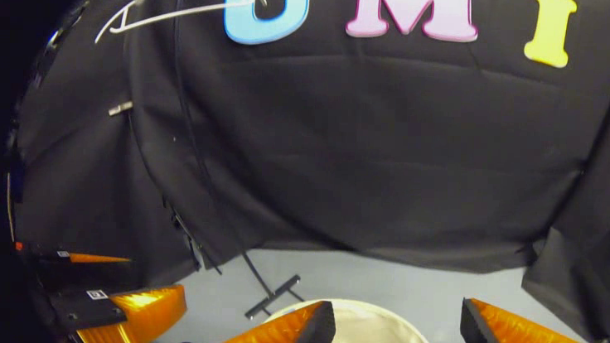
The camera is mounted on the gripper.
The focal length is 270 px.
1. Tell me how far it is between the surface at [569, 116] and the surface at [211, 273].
72.2 in
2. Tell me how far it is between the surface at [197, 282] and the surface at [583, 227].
77.3 in
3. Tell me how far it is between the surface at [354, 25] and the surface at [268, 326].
28.1 in
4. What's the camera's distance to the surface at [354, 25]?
23.2 in
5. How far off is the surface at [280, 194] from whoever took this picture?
38.2 in
